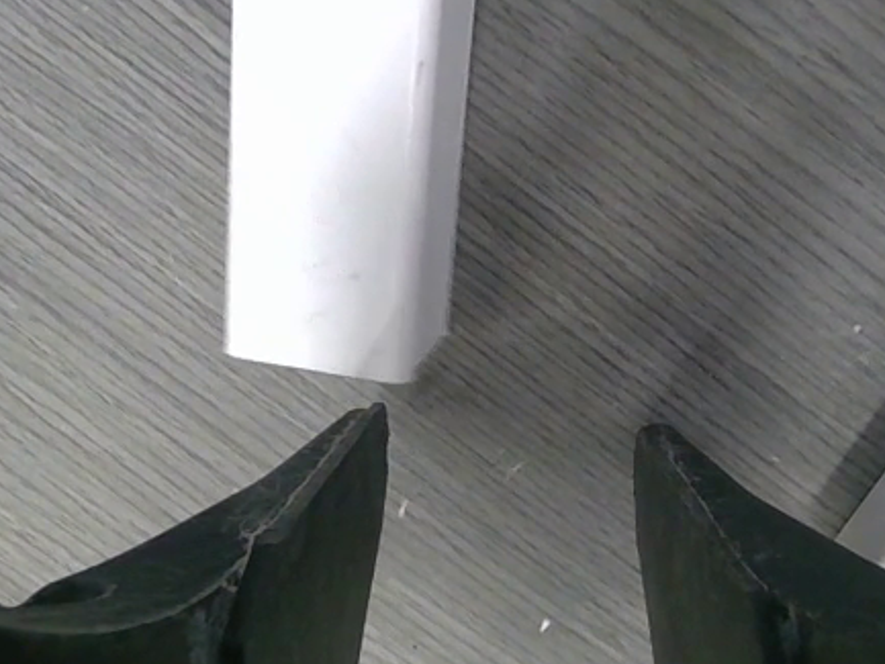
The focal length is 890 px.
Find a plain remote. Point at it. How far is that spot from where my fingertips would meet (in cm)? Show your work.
Where the fingertips would meet: at (506, 438), depth ≈ 14.9 cm
Plain remote: at (346, 111), depth ≈ 11.8 cm
Forward = object depth - fingertip depth = 11.8 - 14.9 = -3.1 cm
Right of the fingertips ≈ -2.1 cm
Down from the fingertips ≈ -4.7 cm
Straight-line distance = sqrt(forward^2 + right^2 + down^2) = sqrt((-3.1)^2 + (-2.1)^2 + (-4.7)^2) = 6.0 cm
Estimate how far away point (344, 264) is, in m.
0.12
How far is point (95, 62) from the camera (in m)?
0.15
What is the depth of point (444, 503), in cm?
16.3
